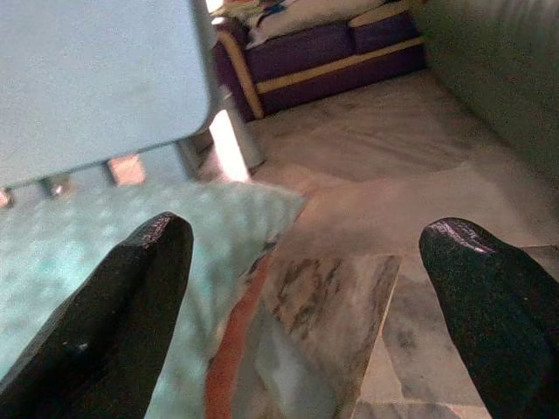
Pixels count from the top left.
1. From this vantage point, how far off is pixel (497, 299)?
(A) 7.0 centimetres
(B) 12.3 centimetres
A
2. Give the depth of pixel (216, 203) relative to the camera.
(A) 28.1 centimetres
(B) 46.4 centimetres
A
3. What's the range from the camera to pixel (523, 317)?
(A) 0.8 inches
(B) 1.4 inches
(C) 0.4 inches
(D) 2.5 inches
D
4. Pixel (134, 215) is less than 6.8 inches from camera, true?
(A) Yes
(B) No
B
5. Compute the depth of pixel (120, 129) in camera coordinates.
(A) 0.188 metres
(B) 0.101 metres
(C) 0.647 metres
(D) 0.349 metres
D
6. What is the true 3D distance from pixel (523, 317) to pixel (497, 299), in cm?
0.7 centimetres
